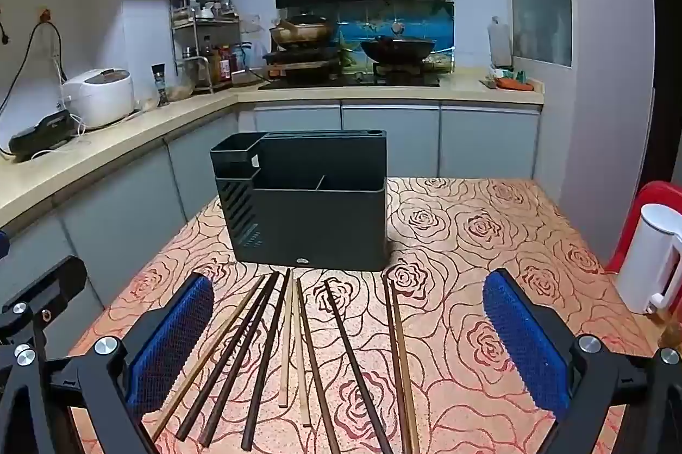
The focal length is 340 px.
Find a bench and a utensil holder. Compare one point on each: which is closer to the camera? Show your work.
Bench: pixel (488, 239), depth ≈ 45.8 cm
Utensil holder: pixel (311, 201), depth ≈ 38.3 cm
Comparison: 38.3 < 45.8
Closer to the camera: utensil holder
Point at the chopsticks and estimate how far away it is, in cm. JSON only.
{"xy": [318, 377], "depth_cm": 26.6}
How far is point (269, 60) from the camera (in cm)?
134.9
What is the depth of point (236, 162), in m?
0.384
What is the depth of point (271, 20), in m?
1.660
